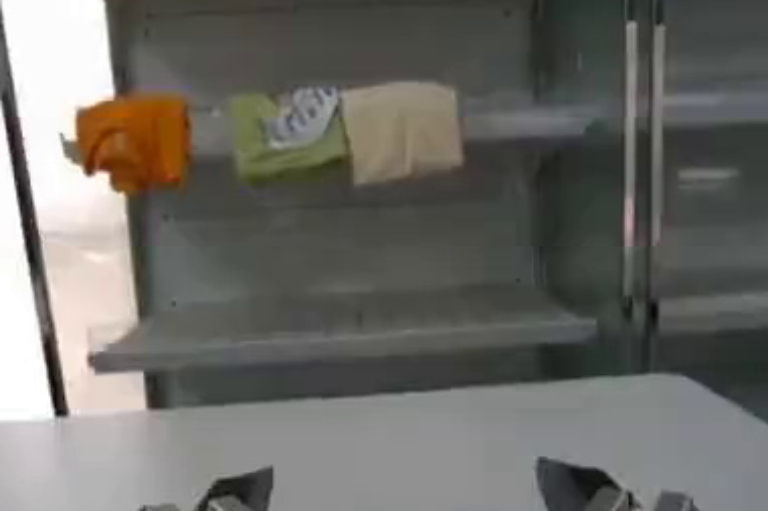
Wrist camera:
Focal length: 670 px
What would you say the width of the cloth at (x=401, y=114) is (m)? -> 0.186m
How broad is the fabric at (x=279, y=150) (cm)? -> 18.4cm
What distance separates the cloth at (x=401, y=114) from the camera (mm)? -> 1116mm
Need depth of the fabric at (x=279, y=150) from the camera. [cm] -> 110.8cm
